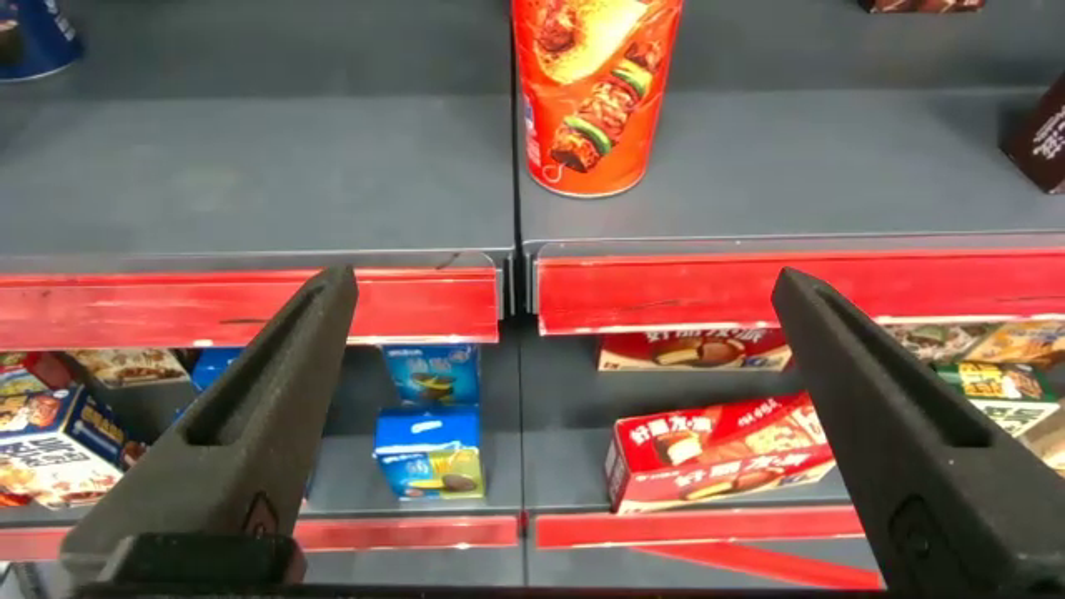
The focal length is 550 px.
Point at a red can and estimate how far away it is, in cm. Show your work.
Location: (591, 84)
Edges: (523, 99), (661, 99)
Size in the image = 661 - 523 = 138 px
Physical size ≈ 6.6 cm
Depth = focal length × physical size / size in the image = 550 × 6.6 / 138 = 26.3 cm
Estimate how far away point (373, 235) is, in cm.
29.1
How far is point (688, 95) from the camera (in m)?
0.353
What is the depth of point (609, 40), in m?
0.231
